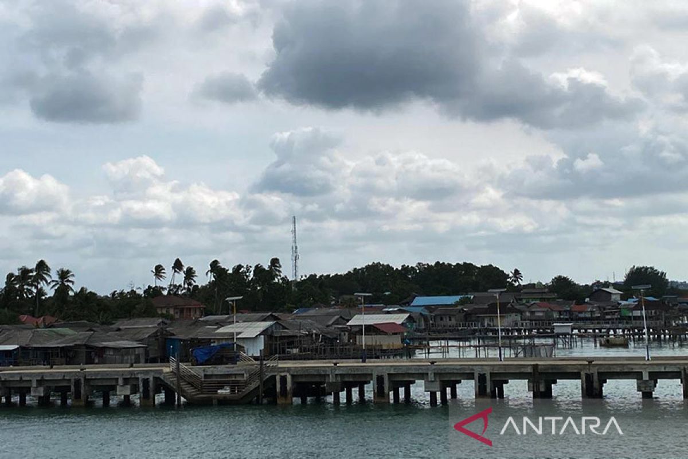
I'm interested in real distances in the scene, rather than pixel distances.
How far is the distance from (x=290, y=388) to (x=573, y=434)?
2201 centimetres

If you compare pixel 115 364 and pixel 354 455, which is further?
pixel 115 364

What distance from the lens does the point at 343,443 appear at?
147ft

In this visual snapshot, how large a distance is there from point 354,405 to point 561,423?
16.9m

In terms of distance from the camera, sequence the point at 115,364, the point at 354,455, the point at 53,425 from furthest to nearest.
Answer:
1. the point at 115,364
2. the point at 53,425
3. the point at 354,455

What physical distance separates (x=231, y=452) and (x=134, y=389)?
21070 millimetres

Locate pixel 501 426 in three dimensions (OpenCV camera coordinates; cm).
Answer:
(985, 1224, 4772)

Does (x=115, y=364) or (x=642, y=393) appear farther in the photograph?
(x=115, y=364)

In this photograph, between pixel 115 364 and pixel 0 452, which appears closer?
pixel 0 452

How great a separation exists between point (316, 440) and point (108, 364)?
39024mm

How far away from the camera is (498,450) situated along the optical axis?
4219 cm

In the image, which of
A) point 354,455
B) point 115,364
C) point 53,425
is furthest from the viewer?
point 115,364

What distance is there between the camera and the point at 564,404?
179 ft

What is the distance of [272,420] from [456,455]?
15976mm

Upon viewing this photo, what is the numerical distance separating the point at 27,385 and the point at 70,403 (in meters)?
4.26

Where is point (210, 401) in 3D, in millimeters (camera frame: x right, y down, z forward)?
(-10366, 13297, 59281)

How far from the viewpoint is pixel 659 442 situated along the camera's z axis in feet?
138

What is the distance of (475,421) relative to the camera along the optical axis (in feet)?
162

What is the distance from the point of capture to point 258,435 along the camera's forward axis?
47844 millimetres

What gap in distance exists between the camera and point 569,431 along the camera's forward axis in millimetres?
46062

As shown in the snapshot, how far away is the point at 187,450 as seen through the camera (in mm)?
44625

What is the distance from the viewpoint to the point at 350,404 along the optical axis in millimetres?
59438

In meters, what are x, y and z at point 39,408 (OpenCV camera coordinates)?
(-25.26, 14.81, 63.47)
